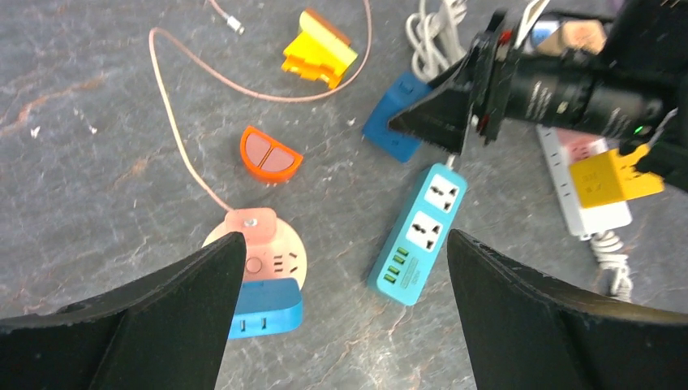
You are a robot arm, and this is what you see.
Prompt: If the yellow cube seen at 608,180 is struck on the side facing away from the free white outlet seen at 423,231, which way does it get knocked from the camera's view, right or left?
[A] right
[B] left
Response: B

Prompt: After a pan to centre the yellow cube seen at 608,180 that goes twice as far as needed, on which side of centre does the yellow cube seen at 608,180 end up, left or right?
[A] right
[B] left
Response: B

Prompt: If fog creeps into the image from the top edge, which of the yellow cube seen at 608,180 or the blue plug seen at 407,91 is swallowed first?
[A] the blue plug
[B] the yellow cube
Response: A

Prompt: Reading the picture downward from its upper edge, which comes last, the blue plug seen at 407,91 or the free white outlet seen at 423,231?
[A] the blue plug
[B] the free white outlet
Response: B

